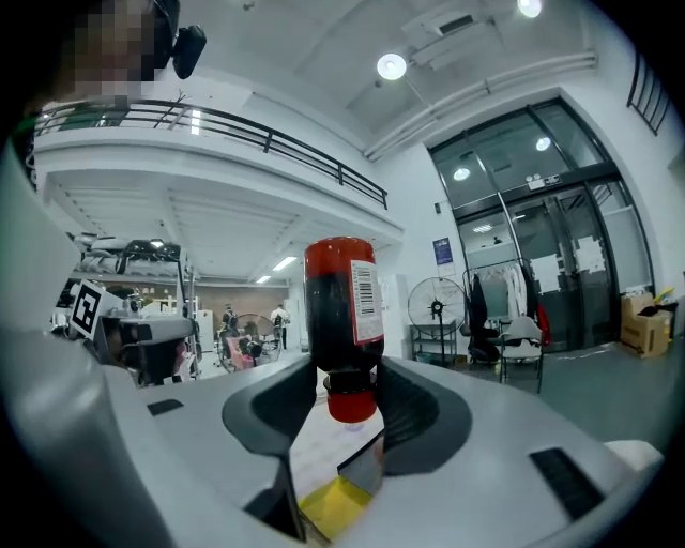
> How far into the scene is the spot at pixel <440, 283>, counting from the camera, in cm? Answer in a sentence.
The distance between the lens and the spot at pixel <440, 283> is 212 cm.
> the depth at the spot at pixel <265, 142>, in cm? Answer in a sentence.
The spot at pixel <265, 142> has a depth from the camera of 176 cm.
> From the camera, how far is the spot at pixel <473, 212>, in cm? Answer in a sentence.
Relative to the camera, the spot at pixel <473, 212> sits at a depth of 249 cm.
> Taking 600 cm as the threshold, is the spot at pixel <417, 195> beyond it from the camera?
No.
